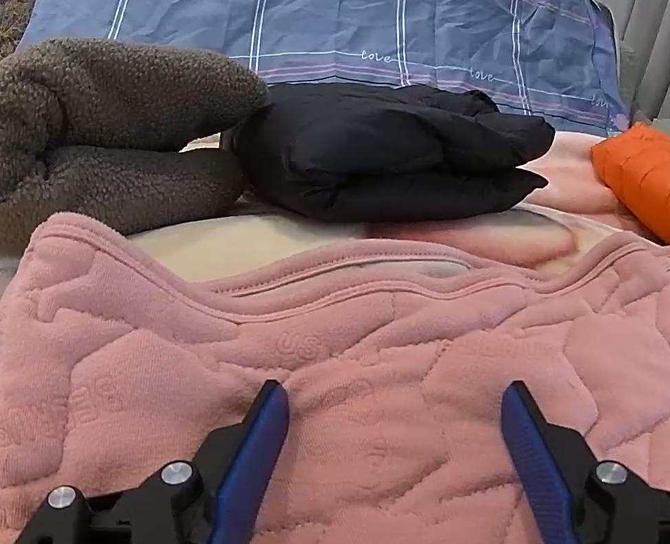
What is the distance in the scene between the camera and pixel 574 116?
878 millimetres

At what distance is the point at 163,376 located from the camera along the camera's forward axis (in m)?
0.115

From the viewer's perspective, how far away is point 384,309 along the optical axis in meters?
0.154

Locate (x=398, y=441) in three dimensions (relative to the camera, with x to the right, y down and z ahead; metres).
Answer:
(0.017, 0.047, 0.111)

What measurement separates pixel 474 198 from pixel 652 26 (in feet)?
4.774

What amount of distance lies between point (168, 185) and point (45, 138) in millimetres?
97

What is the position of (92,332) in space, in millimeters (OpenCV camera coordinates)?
(-75, 18, 115)

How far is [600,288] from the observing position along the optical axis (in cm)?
17.1

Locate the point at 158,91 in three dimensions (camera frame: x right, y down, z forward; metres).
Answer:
(-0.124, -0.122, 0.254)

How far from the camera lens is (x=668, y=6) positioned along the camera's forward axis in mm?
887

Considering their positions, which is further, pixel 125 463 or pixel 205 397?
pixel 205 397

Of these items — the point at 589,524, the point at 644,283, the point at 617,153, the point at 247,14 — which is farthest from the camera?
the point at 247,14

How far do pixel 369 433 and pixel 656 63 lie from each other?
159.4 cm

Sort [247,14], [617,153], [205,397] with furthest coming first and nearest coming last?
[247,14]
[617,153]
[205,397]

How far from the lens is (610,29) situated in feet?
2.955

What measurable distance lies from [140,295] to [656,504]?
0.495ft

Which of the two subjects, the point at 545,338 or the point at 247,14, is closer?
the point at 545,338

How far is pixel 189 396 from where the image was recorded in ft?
0.375

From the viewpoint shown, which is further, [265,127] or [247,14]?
[247,14]

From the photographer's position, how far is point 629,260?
0.574 feet

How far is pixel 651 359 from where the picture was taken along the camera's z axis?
0.133 metres

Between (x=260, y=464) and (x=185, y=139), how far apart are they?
0.268m
